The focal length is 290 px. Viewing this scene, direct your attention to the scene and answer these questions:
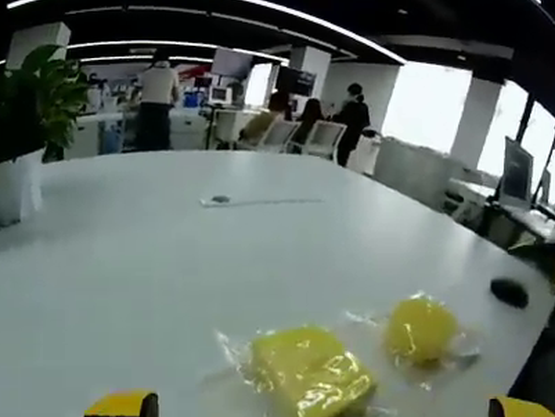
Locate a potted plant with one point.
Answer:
[11,129]

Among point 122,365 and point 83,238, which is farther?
point 83,238

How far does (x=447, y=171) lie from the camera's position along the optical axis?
60.07 inches

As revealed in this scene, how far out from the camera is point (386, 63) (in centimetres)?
532.9

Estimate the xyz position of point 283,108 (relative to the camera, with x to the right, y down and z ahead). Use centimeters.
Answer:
(2.7, -93.6, 264.1)

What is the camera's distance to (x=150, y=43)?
555.5 centimetres

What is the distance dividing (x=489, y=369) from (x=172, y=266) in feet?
1.395

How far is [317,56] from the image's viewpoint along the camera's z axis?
19.194ft

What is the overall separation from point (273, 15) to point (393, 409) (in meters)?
5.717

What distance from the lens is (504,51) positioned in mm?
2746

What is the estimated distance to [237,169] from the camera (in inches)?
35.29

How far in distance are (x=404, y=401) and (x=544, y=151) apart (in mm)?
4516

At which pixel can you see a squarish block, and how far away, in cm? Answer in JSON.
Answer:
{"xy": [309, 381], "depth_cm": 18.1}

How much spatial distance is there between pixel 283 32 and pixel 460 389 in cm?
629.2

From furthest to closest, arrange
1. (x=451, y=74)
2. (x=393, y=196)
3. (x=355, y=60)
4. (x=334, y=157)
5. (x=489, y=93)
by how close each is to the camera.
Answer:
1. (x=355, y=60)
2. (x=451, y=74)
3. (x=489, y=93)
4. (x=334, y=157)
5. (x=393, y=196)

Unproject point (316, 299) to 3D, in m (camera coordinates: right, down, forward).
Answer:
(0.047, 0.112, 0.345)

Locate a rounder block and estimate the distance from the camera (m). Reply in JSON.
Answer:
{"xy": [421, 327], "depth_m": 0.254}

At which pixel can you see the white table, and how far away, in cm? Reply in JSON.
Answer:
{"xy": [74, 274], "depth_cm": 31.0}

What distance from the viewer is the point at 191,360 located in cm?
23.0

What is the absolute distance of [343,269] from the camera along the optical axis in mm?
424

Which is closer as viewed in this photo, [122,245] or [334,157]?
[122,245]
